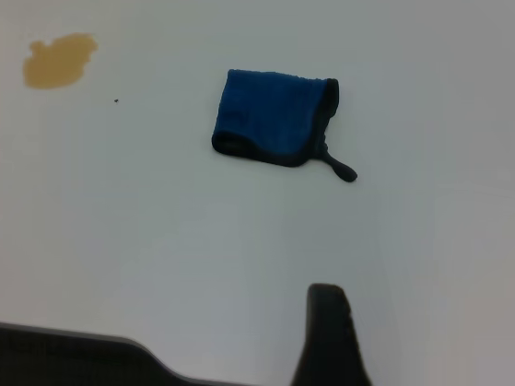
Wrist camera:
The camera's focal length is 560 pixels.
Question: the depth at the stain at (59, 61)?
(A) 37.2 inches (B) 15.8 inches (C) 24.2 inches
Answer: C

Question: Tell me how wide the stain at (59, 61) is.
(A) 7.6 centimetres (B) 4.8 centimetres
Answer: A

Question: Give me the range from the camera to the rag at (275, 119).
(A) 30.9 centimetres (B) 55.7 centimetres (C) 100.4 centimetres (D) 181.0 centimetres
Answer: B

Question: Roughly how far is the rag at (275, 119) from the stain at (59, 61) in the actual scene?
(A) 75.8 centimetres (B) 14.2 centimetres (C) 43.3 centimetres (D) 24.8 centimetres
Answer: D

